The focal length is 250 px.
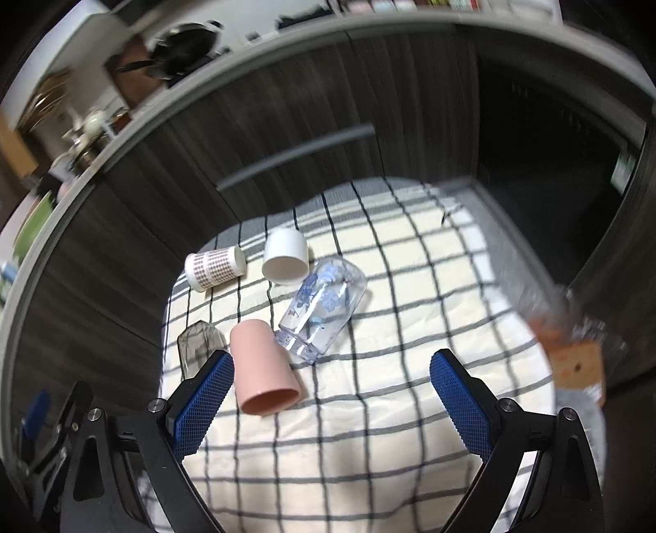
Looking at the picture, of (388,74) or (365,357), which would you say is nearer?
(365,357)

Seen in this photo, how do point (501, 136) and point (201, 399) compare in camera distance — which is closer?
point (201, 399)

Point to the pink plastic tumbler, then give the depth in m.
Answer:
(264, 371), 0.250 m

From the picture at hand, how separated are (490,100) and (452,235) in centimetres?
64.4

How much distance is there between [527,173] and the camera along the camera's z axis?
0.552m

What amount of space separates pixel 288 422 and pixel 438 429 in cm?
17.5

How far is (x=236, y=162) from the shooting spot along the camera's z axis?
74.4 cm

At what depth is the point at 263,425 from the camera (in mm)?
276

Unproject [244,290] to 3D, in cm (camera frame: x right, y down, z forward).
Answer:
(-14.7, 1.5, 40.7)

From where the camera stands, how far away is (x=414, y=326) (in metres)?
0.294

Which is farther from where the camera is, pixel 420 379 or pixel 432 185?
pixel 432 185

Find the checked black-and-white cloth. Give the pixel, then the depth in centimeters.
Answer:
(369, 443), 23.5 centimeters

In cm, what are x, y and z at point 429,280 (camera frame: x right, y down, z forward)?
(13.1, -0.2, 32.0)

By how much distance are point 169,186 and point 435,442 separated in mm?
1023

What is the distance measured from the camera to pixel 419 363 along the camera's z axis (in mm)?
269

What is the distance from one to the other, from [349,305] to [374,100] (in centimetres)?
70.3

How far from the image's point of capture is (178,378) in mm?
349

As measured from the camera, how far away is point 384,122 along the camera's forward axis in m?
0.709

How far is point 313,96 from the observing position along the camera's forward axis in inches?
23.95
